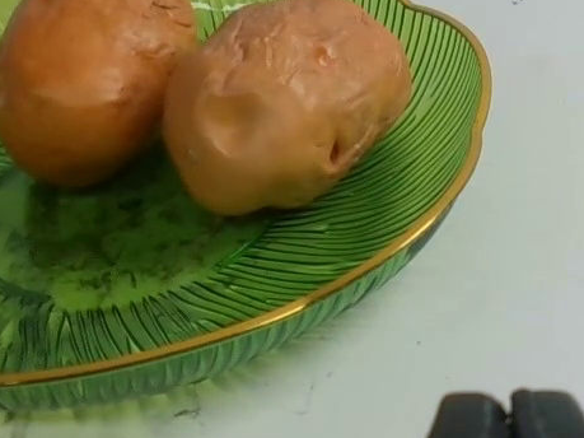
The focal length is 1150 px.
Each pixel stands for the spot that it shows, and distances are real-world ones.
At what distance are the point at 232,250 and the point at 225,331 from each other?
0.091 m

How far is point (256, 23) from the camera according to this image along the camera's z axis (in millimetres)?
377

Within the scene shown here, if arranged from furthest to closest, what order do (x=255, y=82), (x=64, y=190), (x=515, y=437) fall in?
(x=64, y=190) > (x=255, y=82) > (x=515, y=437)

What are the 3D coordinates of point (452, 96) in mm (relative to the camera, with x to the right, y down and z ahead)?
(55, -43, 398)

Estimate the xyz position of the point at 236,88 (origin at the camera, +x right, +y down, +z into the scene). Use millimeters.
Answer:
(-17, -40, 362)

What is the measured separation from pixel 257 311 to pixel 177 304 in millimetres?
26

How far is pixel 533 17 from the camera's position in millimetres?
505

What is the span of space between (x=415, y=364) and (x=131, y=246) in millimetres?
112

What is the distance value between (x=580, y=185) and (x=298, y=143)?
10.6cm

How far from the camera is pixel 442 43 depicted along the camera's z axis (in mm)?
418

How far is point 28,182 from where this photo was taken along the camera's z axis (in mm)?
435

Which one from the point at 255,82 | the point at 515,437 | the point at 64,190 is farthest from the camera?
the point at 64,190

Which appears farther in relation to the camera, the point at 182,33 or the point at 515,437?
the point at 182,33

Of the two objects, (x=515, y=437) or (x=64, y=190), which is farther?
(x=64, y=190)

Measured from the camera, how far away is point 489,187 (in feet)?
1.326

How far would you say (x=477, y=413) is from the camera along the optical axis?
0.109 meters

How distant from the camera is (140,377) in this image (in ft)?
0.991

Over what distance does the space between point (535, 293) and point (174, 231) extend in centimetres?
12.5

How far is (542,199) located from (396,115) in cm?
5.9

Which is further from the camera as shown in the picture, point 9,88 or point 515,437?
point 9,88

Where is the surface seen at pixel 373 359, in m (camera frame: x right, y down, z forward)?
(0.024, 0.042, 0.343)

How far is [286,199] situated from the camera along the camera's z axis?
0.379m

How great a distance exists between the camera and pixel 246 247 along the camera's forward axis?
38.9 centimetres
